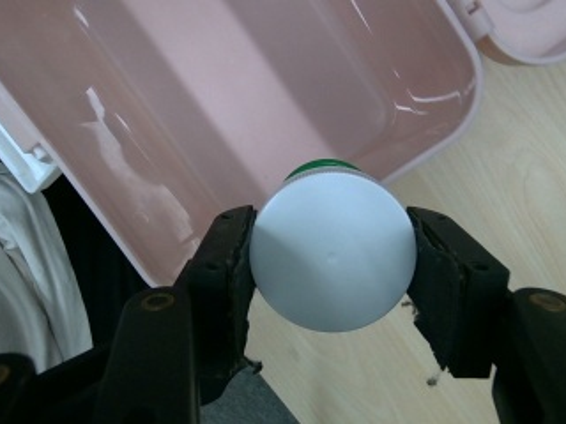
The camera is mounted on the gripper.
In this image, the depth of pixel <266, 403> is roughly 93 cm.
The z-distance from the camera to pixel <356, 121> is 27 cm.
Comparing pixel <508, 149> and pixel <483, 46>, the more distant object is pixel <508, 149>.
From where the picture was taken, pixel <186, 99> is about 27 cm away.
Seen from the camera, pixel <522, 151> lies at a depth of 27 cm.
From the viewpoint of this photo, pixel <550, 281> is 28 cm away.
